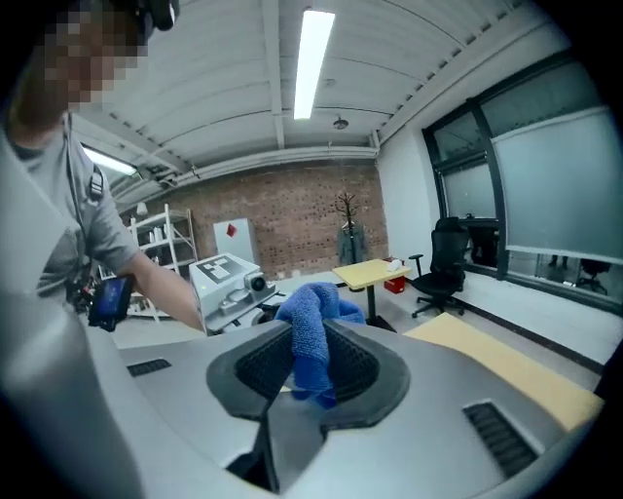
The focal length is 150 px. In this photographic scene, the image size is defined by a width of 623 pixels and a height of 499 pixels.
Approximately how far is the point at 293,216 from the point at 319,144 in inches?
63.54

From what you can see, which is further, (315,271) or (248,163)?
(315,271)

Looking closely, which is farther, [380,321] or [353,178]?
[353,178]

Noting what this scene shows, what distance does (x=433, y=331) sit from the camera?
44.3 centimetres

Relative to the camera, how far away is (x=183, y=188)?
2.41 meters

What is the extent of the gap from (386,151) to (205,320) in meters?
3.41

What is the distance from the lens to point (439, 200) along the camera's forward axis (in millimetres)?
1782

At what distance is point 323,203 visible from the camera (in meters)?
2.78

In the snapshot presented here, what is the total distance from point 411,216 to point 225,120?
3.26m

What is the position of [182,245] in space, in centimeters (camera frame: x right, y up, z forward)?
(-255.0, 5.1, 244.7)

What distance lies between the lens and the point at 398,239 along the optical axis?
8.631 ft

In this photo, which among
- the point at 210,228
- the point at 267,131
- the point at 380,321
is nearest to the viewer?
the point at 380,321

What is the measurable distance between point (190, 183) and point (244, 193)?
1.23m

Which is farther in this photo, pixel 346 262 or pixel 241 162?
pixel 346 262

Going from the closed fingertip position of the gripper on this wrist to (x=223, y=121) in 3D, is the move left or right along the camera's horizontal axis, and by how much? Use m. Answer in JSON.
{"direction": "left", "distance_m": 1.193}

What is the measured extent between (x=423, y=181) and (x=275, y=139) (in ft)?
8.45

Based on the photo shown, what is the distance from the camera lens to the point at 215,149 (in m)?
2.11

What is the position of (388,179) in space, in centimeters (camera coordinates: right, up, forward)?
(159.9, 135.0, 256.4)

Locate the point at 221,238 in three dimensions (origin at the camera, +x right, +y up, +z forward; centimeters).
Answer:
(-131.3, 14.1, 203.3)

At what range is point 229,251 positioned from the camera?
2.07 m

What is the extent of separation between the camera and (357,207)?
2.85m

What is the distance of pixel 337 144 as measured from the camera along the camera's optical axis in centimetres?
268.0

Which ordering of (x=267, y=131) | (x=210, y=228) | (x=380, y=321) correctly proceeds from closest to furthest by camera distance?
(x=380, y=321)
(x=267, y=131)
(x=210, y=228)

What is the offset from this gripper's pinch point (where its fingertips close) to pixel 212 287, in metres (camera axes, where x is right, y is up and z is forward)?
(-0.102, 0.008, 0.040)

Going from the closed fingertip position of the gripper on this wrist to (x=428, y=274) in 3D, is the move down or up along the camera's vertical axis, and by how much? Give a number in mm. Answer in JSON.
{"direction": "down", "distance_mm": 307}

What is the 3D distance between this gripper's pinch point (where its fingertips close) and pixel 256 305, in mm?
89

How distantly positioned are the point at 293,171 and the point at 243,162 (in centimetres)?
93.8
